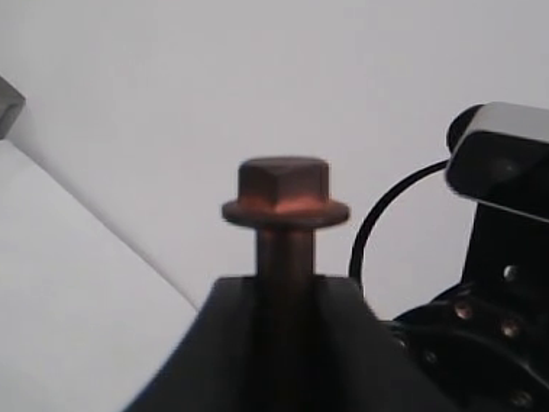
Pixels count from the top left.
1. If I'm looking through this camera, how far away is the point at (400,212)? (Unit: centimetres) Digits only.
69
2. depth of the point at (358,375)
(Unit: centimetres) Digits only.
9
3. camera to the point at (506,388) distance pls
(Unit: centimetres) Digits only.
18
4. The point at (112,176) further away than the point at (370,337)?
yes
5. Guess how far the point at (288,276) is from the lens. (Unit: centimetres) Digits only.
11
